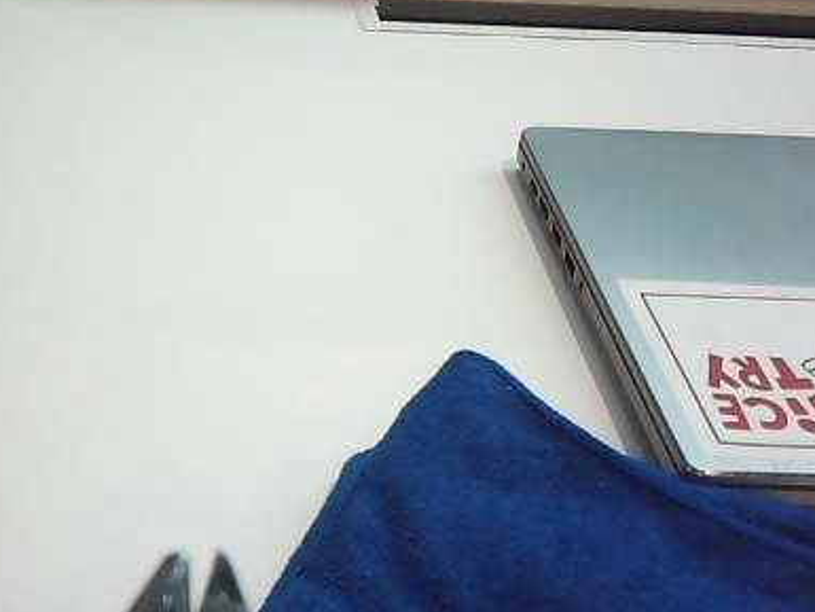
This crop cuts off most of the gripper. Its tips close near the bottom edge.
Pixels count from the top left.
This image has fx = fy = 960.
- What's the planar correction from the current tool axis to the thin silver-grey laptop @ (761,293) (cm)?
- right by 18.4 cm, down by 12.6 cm
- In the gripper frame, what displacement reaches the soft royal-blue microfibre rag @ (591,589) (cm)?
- right by 8.7 cm, down by 13.0 cm, forward by 10.8 cm
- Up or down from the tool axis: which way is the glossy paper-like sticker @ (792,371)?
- down
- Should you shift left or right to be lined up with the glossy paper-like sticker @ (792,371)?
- right
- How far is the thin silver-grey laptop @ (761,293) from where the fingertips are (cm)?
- around 32.8 cm
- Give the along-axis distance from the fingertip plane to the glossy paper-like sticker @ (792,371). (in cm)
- around 19.6 cm
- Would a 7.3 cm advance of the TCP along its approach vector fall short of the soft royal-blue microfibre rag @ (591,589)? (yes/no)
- yes
